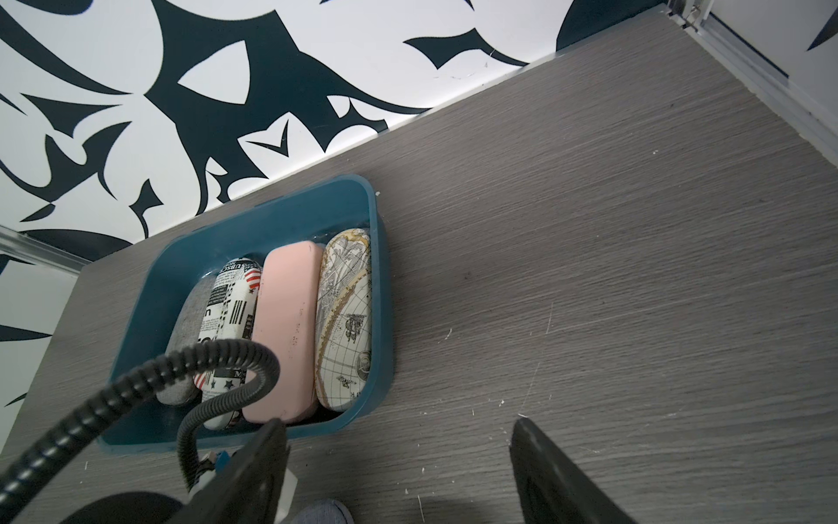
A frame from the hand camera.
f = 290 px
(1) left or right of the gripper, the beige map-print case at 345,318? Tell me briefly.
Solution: For the beige map-print case at 345,318, it's left.
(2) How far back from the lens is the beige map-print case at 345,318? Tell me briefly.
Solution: About 259 mm from the camera.
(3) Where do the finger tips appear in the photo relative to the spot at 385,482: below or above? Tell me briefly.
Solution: The finger tips appear above the spot at 385,482 in the photo.
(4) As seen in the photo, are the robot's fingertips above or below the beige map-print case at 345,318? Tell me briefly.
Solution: In the photo, the robot's fingertips are below the beige map-print case at 345,318.
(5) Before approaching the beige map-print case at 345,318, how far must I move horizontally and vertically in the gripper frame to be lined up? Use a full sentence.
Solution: Move the gripper 53 mm to the left and 67 mm down.
